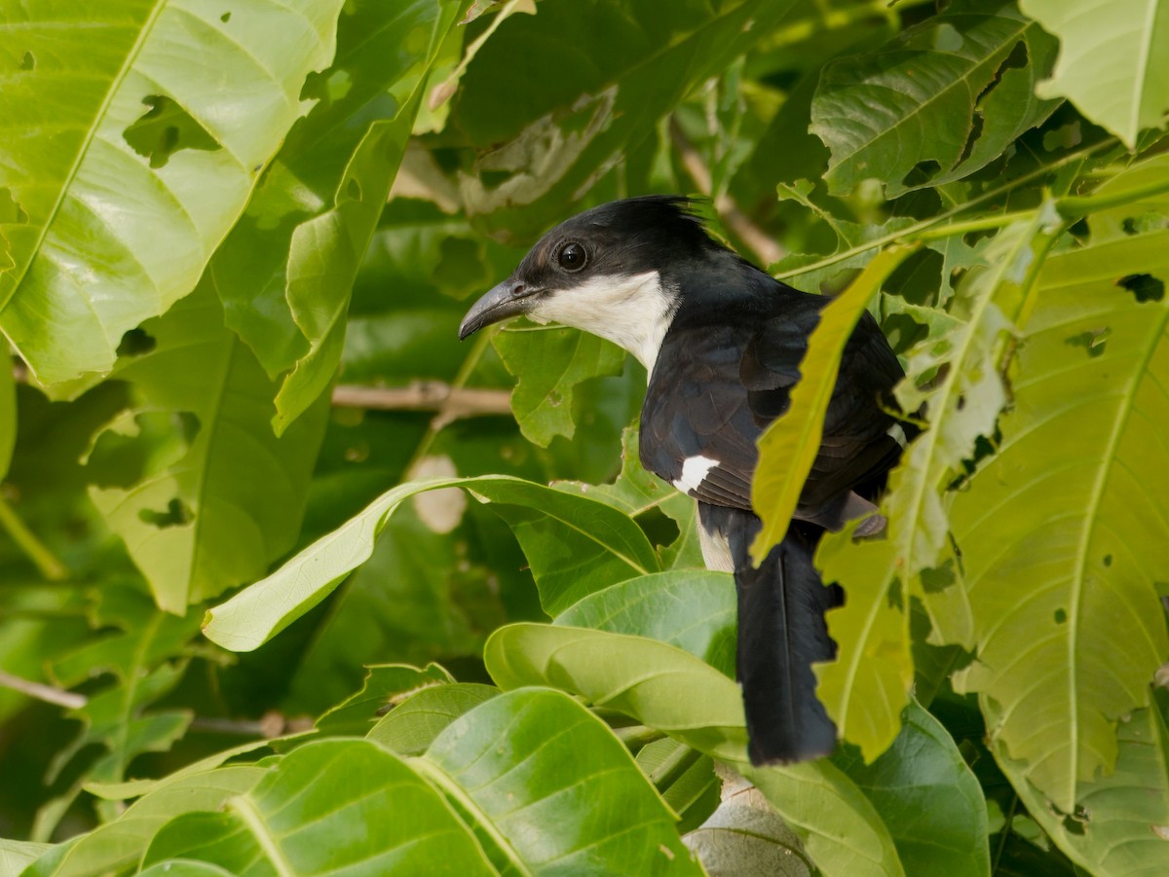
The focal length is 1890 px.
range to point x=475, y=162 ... 35 inches
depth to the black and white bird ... 31 inches
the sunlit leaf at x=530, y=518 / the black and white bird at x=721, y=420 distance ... 4 inches
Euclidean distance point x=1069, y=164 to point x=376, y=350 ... 19 inches
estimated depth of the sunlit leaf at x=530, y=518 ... 29 inches
